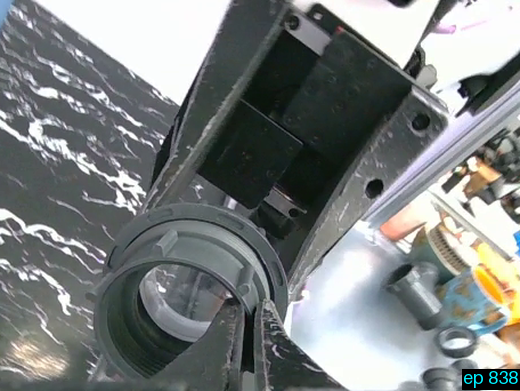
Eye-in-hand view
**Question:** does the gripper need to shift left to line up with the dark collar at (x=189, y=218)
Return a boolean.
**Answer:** True

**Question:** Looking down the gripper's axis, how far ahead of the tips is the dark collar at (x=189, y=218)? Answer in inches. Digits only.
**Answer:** 1

